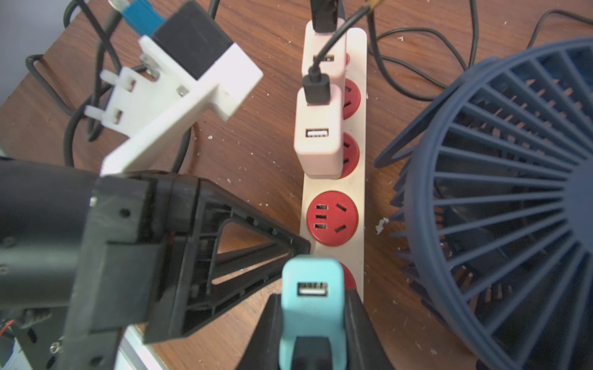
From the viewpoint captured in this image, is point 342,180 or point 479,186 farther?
point 342,180

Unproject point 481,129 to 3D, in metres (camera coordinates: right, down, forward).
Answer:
(0.072, -0.022, 0.085)

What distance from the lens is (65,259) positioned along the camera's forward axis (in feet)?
0.235

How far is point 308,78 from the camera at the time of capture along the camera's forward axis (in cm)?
11.1

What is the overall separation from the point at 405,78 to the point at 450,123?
0.456 feet

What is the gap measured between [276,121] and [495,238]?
0.179 metres

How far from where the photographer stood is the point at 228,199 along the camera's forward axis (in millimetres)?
101

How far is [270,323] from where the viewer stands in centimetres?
6.7

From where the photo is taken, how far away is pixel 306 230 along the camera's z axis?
144mm

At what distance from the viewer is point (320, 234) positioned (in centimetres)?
14.0

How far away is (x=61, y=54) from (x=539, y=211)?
52.7 cm

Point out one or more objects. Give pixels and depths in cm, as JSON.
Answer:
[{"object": "teal USB adapter", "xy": [308, 268], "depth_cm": 7.5}, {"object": "cream power strip", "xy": [334, 183], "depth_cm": 14.7}]

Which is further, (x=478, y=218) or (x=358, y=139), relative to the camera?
(x=358, y=139)

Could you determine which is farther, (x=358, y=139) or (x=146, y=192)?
(x=358, y=139)

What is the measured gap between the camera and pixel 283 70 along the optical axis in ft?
0.713

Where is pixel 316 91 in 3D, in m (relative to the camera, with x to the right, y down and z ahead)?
(0.006, -0.048, 0.112)

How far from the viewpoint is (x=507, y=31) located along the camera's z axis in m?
0.179

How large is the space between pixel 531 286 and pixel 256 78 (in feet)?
0.435
